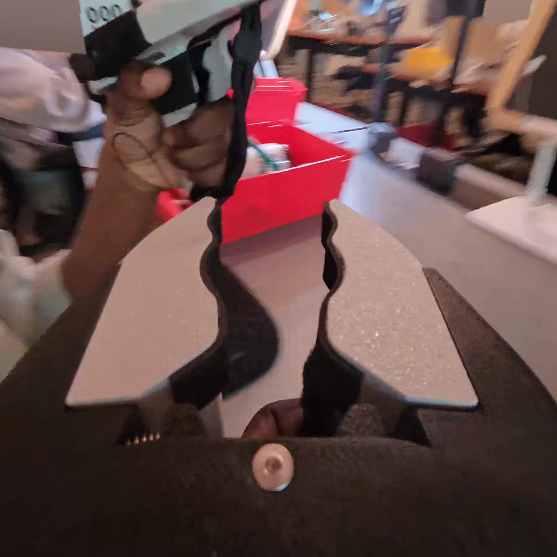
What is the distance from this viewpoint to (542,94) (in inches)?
18.72

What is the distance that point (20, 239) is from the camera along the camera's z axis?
1036 mm

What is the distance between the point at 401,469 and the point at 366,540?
0.034ft

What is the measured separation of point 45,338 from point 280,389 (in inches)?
10.96

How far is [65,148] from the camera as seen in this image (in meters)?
0.855

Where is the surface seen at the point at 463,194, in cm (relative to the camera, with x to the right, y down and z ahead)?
(35.4, -16.4, 66.0)

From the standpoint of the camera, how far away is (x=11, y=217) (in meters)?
0.998

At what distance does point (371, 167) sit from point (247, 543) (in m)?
0.782

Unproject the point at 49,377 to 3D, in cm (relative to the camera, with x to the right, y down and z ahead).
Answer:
(-4.3, 1.8, 6.8)

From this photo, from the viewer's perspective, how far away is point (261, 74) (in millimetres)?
1041

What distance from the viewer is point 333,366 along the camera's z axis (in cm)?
7.4

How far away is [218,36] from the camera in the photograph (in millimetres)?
167

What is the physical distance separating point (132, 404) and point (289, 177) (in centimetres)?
44.6

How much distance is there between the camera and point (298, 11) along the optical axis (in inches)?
108.48

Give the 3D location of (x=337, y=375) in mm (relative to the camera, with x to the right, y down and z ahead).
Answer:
(12, 19, 75)

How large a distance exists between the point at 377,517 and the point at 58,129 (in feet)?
3.379

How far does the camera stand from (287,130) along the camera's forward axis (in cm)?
65.2

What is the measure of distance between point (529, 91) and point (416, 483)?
25.10 inches
